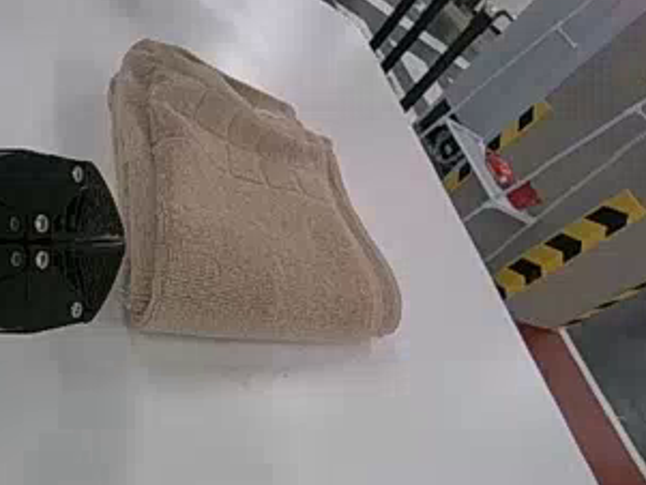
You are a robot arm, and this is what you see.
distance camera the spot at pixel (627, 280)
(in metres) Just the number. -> 2.386
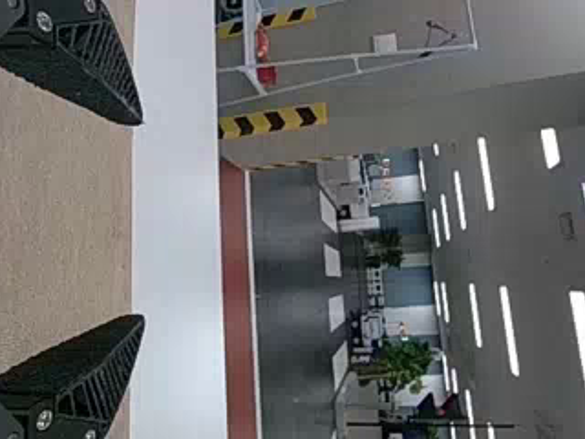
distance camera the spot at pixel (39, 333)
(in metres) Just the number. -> 0.304
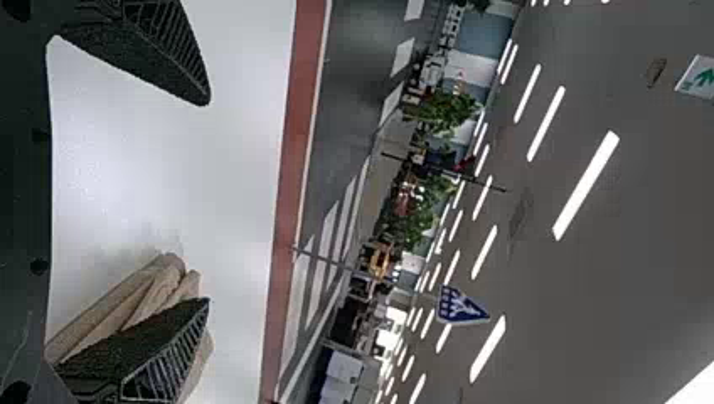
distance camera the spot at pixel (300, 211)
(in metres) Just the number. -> 3.824
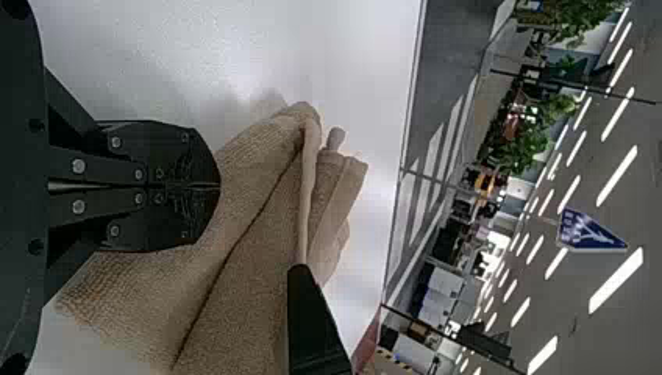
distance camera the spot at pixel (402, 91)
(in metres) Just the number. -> 0.470
